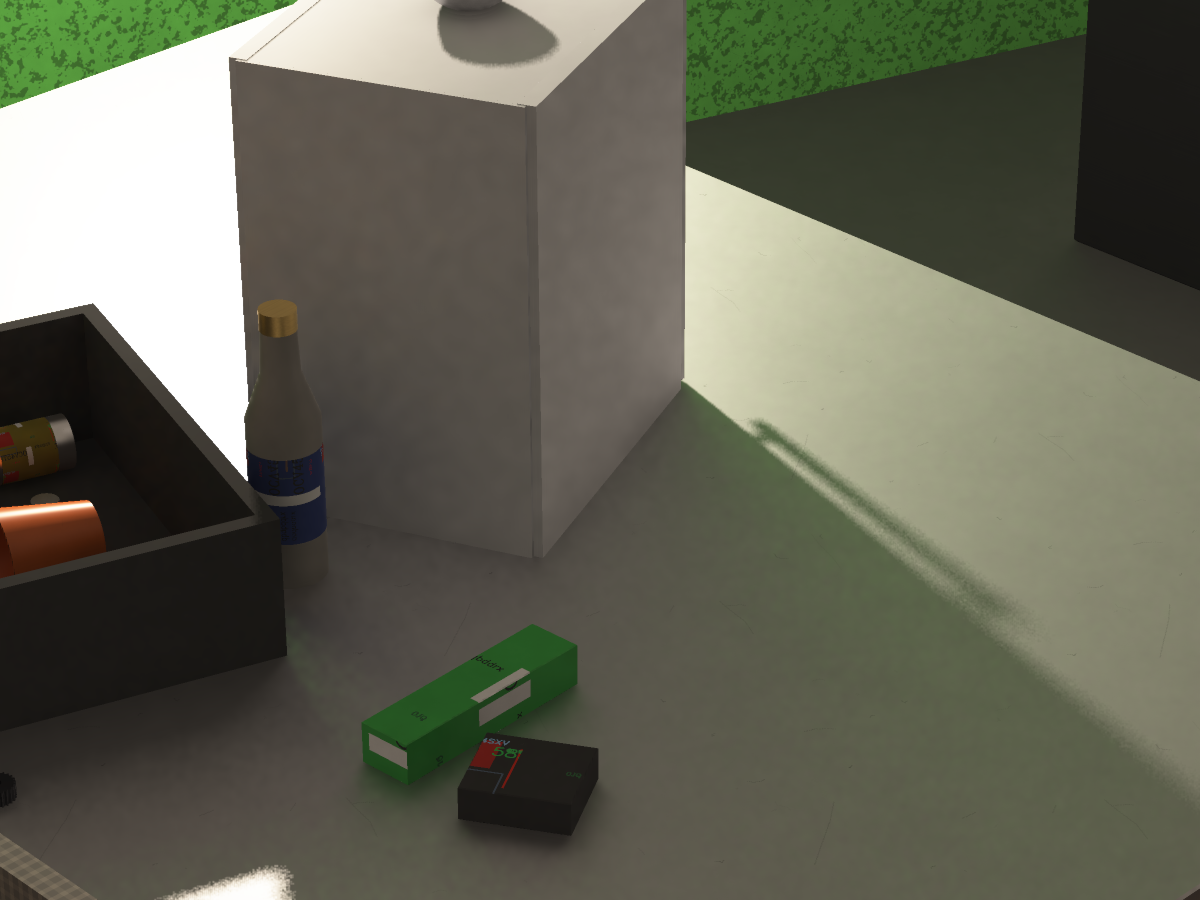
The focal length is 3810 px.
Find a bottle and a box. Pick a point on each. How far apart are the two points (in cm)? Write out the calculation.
Bottle: pixel (288, 447), depth ≈ 292.1 cm
Box: pixel (528, 784), depth ≈ 269.5 cm
Offset across the image ≈ 30.4 cm
Depth offset = 292.1 − 269.5 = 22.6 cm
Distance = √(offset across the image² + depth offset²) = √(30.4² + 22.6²) = 37.9 cm
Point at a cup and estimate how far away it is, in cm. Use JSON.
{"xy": [48, 535], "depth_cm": 293.1}
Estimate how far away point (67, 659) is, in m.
2.81
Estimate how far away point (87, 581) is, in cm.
278.5
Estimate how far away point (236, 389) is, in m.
3.27
